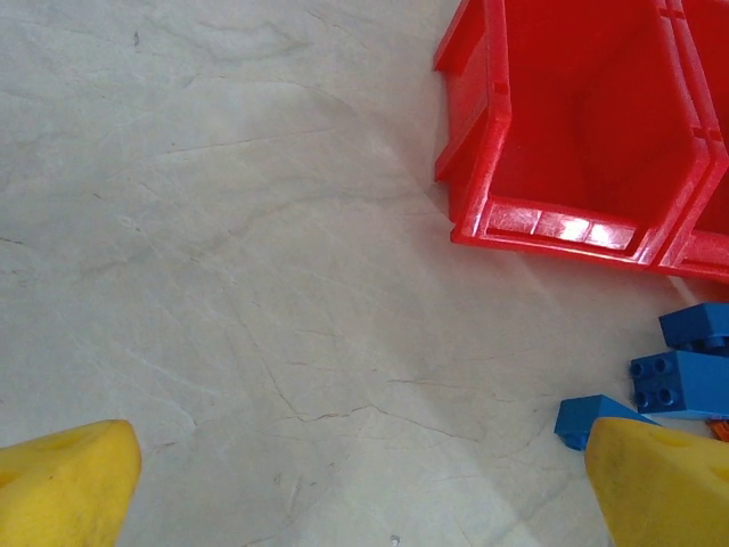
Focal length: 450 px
Question: How far back from the lens is the spot at pixel (124, 446)? No need to be exact.
Answer: The camera is 89 millimetres from the spot at pixel (124, 446).

Question: Next: depth of the spot at pixel (341, 33) minus depth of the spot at pixel (641, 246). No need to be exact.
Answer: Roughly 59 millimetres.

Question: how far apart the spot at pixel (103, 521) and the spot at pixel (641, 246)
No need to be exact.
Answer: That's roughly 270 millimetres.

Question: Can you tell me whether the spot at pixel (342, 501) or the spot at pixel (658, 334) is closer to the camera?
Answer: It's the spot at pixel (342, 501).

